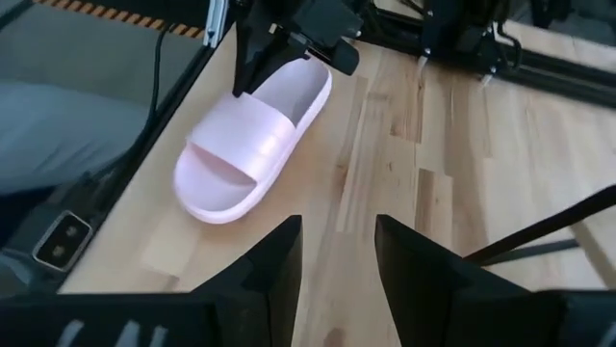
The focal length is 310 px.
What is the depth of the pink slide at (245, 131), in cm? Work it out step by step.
Real size ≈ 8.8 cm
Opposite edges: (212, 108), (287, 159)
Size in pixels = sqrt((287 - 212)^2 + (159 - 108)^2) = 91 px
Depth = focal length * real size / size in pixels = 310 * 8.8 / 91 = 30.0 cm
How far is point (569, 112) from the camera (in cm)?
49.1
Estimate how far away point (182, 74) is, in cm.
42.6
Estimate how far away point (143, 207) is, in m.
0.32
